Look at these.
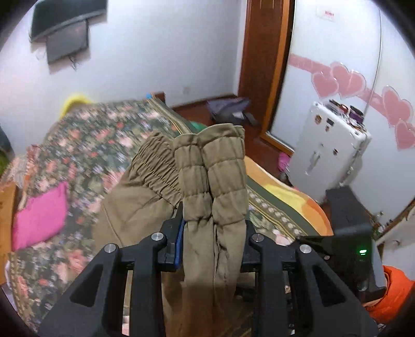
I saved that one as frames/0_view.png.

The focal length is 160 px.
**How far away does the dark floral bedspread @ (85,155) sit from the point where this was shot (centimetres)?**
34.9 centimeters.

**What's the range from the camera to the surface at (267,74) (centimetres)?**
168.2 centimeters.

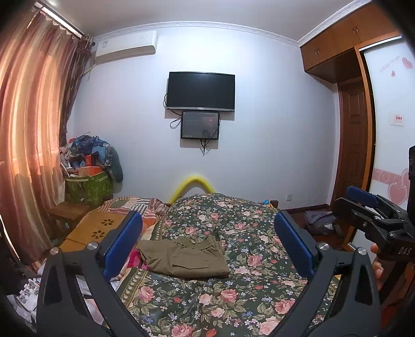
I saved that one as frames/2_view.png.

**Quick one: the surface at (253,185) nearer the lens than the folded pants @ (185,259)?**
No.

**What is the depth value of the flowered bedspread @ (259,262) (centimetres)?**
49.9 centimeters.

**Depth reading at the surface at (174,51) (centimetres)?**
149.3 centimeters.

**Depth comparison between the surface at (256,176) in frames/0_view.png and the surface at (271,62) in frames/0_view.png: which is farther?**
The surface at (271,62) in frames/0_view.png.

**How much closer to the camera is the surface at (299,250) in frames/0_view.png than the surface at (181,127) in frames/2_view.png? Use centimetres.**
154.4 centimeters.

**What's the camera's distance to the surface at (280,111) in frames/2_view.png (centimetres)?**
174.0 centimeters.

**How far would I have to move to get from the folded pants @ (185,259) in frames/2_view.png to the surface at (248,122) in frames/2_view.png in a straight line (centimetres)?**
159.7 centimeters.

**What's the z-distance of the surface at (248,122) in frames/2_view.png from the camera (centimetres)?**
173.0 centimeters.

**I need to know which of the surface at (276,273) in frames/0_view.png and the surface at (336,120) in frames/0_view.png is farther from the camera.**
The surface at (336,120) in frames/0_view.png.

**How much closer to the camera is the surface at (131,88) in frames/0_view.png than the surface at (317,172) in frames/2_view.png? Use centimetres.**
62.3 centimeters.

